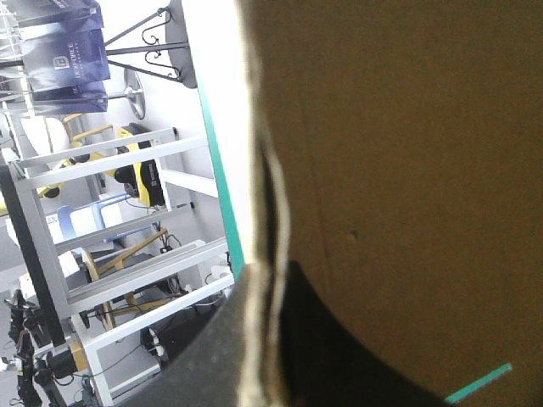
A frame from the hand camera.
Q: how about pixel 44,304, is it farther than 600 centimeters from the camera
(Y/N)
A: N
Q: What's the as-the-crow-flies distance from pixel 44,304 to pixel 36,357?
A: 35 centimeters
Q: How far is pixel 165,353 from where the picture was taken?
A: 333 centimeters
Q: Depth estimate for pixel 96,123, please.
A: 430 centimeters
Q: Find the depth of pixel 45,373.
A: 282 centimeters
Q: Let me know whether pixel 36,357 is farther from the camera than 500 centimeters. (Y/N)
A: N
